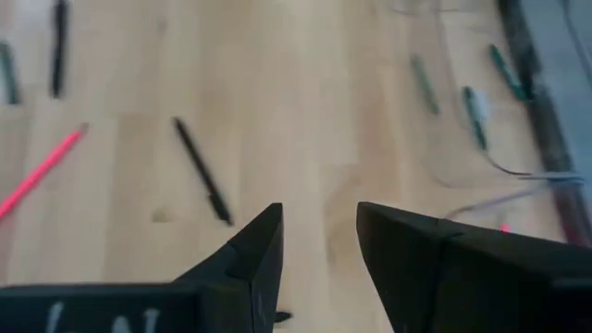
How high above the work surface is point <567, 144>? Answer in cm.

1.9 cm

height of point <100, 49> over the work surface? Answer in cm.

0.0 cm

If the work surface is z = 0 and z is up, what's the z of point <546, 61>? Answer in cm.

1.5 cm

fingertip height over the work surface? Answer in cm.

23.2 cm

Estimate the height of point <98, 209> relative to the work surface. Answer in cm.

0.0 cm

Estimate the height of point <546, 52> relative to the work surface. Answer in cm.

1.5 cm

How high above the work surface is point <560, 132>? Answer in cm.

1.8 cm

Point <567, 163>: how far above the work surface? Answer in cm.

1.9 cm

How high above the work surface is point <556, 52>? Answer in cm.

1.5 cm

